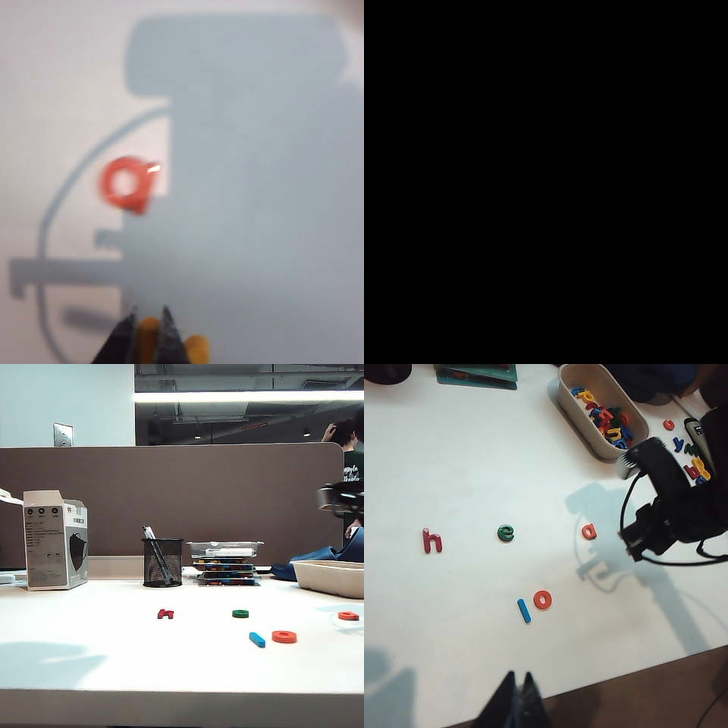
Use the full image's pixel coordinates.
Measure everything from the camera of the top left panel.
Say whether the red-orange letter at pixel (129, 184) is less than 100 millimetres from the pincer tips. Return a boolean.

True

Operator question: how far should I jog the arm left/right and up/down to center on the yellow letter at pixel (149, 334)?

Right by 0 millimetres, down by 6 millimetres.

